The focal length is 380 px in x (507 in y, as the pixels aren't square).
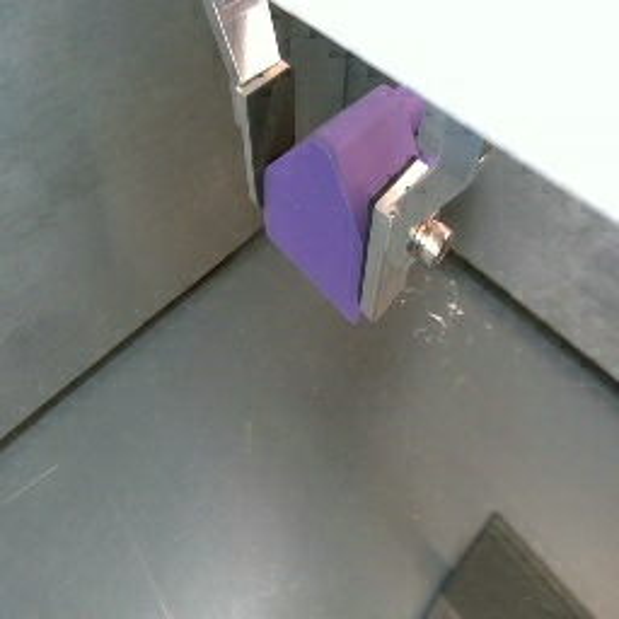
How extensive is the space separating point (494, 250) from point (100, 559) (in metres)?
0.281

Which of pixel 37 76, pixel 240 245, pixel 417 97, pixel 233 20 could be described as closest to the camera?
pixel 233 20

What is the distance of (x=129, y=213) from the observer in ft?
0.801

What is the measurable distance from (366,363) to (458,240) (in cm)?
10.2

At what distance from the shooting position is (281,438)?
0.224 meters

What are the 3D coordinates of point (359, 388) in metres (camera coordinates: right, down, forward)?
(0.036, 0.037, 0.239)

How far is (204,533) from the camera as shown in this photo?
7.88 inches

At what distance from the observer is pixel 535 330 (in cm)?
25.8

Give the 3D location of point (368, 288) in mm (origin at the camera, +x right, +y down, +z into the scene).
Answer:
(22, -5, 125)

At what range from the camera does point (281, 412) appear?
0.760ft

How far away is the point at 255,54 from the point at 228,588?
182 mm

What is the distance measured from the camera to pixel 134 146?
0.243 m

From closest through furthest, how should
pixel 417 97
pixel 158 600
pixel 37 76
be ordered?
pixel 417 97, pixel 158 600, pixel 37 76

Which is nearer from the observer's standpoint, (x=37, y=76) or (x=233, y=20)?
(x=233, y=20)

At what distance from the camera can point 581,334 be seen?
237mm

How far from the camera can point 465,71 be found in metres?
0.069

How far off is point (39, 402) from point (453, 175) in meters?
0.244

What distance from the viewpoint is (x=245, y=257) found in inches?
11.40

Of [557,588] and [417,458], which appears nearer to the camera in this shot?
[557,588]

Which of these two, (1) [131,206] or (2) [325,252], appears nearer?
(2) [325,252]

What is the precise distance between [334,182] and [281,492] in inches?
5.56

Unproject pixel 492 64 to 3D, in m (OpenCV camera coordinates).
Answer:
(0.033, -0.032, 0.065)

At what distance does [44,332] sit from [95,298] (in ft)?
0.102
